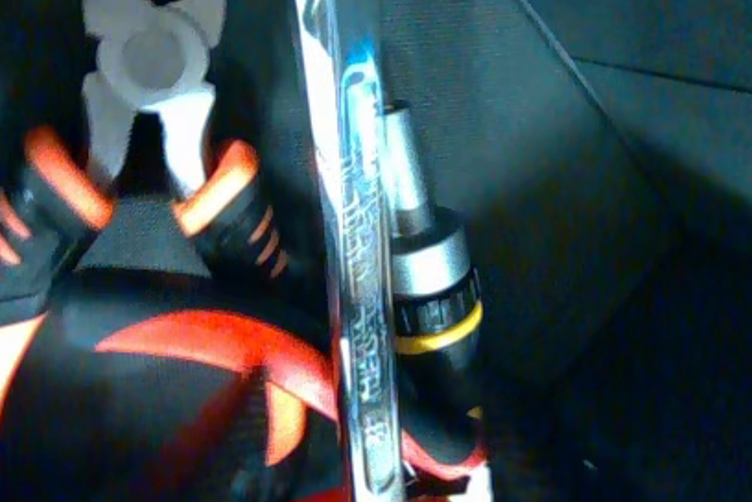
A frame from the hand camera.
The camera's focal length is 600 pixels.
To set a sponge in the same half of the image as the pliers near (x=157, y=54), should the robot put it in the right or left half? Left
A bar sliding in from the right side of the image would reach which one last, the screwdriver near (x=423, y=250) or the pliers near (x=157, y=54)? The pliers
